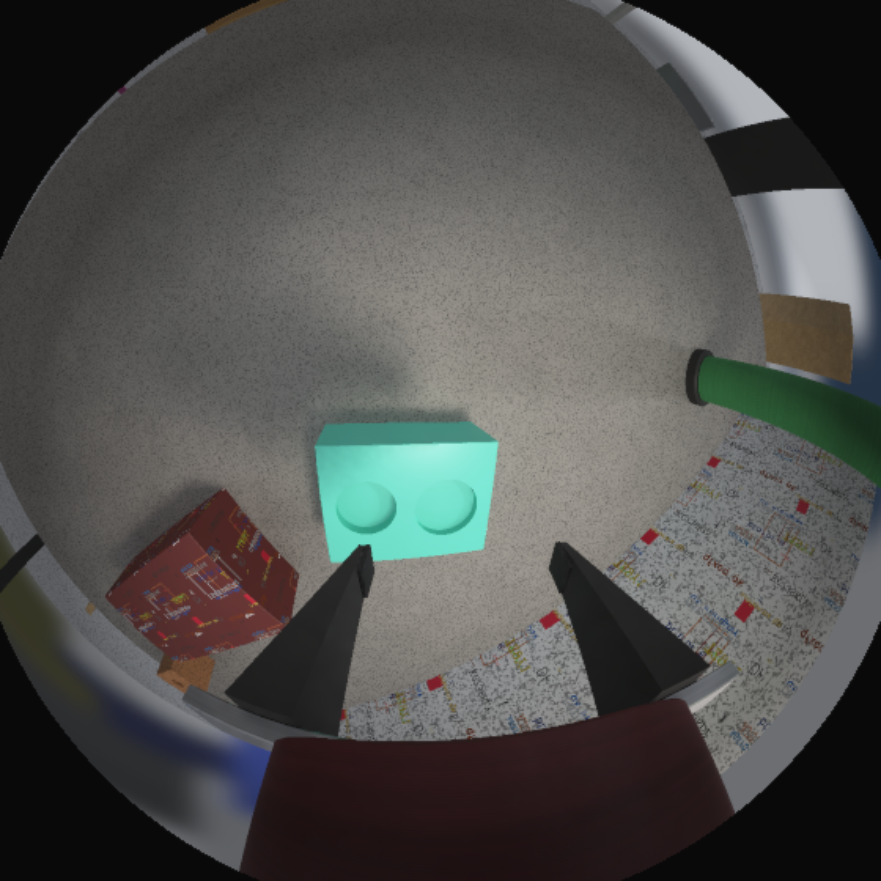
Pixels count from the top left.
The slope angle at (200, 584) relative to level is 0°.
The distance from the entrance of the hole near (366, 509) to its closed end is 1.0 cm.
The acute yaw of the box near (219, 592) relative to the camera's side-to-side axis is 26°.
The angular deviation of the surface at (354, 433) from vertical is 0°.
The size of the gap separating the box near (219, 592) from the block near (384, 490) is 7.3 cm.
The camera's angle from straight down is 23°.
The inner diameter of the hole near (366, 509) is 4.3 cm.
